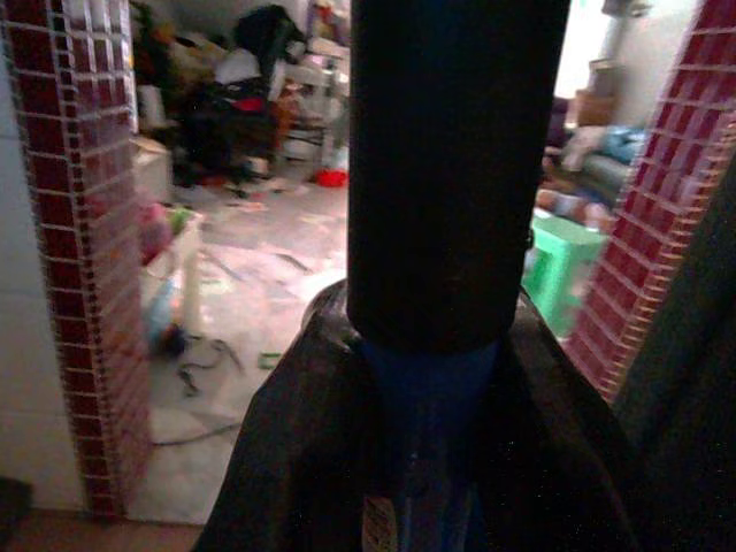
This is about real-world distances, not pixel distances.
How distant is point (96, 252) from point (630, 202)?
0.896 meters

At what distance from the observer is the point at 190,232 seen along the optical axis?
123.8 cm

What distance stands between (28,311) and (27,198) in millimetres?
179

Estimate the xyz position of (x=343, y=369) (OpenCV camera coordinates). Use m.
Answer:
(-0.003, 0.013, 0.061)

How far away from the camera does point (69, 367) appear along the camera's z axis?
74.4 centimetres

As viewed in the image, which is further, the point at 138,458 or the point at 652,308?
the point at 138,458

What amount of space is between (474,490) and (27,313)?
0.825 meters

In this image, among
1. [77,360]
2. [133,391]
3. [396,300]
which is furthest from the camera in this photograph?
[133,391]

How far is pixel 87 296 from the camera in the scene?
0.701 metres

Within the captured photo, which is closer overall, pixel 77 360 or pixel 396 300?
pixel 396 300

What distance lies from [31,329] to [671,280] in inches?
39.31

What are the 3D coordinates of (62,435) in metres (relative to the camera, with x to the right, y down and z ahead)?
(-0.524, 0.280, 0.799)

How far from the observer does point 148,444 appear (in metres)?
1.000

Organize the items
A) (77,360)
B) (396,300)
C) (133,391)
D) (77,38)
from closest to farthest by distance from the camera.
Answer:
1. (396,300)
2. (77,38)
3. (77,360)
4. (133,391)

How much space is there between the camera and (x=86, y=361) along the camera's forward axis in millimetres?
742

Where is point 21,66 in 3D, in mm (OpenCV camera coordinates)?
(-426, -252, 573)

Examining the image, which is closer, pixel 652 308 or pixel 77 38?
pixel 77 38

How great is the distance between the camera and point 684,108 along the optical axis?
73.9 cm

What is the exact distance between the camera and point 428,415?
0.066 metres

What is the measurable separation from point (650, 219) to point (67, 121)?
89.2 centimetres

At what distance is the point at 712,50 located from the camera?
2.289ft

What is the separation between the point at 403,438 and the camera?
0.068 meters

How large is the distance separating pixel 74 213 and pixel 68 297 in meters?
0.134
